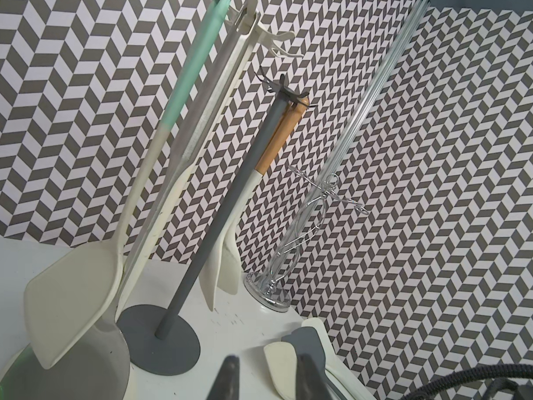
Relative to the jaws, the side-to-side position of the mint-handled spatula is seventeen centimetres left.
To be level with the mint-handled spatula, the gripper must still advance thirteen centimetres.
